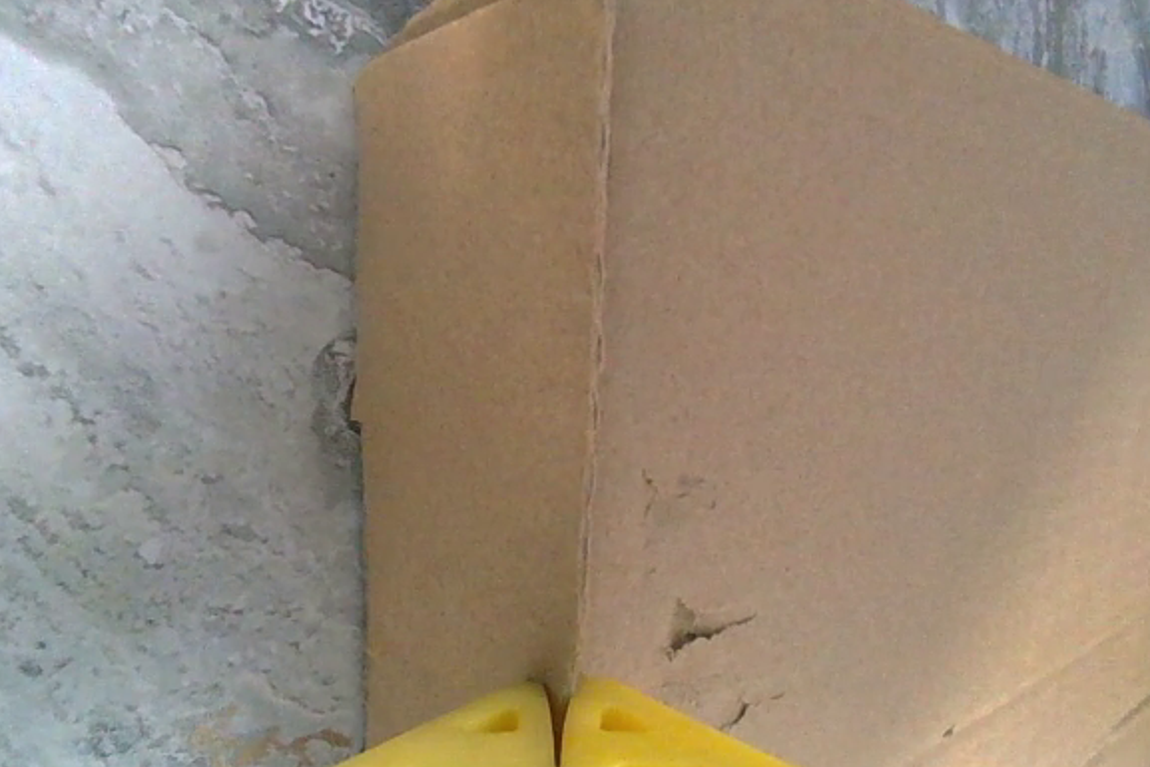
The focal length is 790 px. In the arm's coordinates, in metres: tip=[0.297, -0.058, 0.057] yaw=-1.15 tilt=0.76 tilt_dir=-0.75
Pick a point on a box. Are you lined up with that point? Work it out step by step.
Box: pixel (762, 395)
Going straight down, the gripper lands at: (436, 659)
Error right in the image ≈ 0.027 m
Error up in the image ≈ 0.038 m
Image right, in the arm's axes = (cos(yaw), sin(yaw)) = (cos(-1.15), sin(-1.15)) = (0.408, -0.913)
Image up, in the arm's axes = (-sin(yaw), cos(yaw)) = (0.913, 0.408)
Move = error right × image right + error up × image up = 0.027 × (0.408, -0.913) + 0.038 × (0.913, 0.408) = (0.046, -0.009) m
Goal = tip + move = (0.297, -0.058) + (0.046, -0.009) = (0.343, -0.067) m
Distance to move = √(0.046² + (-0.009)²) = 0.047 m
Lined up (within 0.02 m)? 0.047 ≥ 0.02, so no
